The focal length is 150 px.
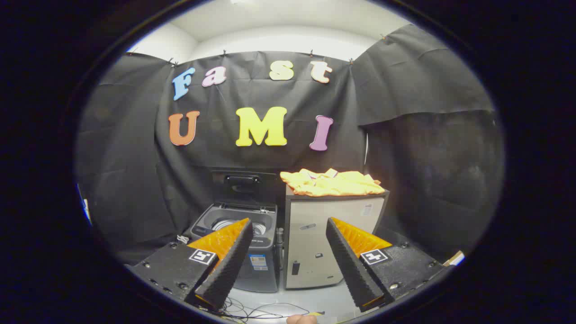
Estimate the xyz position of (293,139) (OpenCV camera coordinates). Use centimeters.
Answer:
(0.8, -19.4, 100.5)

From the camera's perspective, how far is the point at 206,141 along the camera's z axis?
3.105ft

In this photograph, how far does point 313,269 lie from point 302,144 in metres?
0.91

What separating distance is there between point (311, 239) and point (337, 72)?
1334 mm

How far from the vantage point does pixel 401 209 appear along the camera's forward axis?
0.64 m

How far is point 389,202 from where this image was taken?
750mm

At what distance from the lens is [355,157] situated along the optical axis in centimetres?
100.8

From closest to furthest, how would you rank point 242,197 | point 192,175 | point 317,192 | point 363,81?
1. point 317,192
2. point 242,197
3. point 363,81
4. point 192,175

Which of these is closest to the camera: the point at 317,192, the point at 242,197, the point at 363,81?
the point at 317,192

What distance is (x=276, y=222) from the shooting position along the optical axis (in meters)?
0.64

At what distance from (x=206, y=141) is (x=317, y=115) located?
2.825 ft

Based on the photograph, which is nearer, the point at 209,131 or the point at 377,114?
the point at 377,114

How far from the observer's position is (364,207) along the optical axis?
44.7cm

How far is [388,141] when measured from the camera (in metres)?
0.77

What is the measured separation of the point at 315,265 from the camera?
0.50m

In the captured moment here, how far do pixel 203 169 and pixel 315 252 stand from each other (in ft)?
3.31

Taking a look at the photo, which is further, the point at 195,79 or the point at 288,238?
the point at 195,79

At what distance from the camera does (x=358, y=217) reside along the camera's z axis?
1.490 ft

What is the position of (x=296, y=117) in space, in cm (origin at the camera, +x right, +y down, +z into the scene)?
(3.3, -37.8, 97.8)

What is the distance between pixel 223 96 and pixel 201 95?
0.677 ft

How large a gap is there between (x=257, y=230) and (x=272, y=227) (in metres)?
0.13

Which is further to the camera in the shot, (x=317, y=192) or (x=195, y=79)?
(x=195, y=79)

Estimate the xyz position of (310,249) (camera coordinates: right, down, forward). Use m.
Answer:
(0.075, 0.393, 0.480)
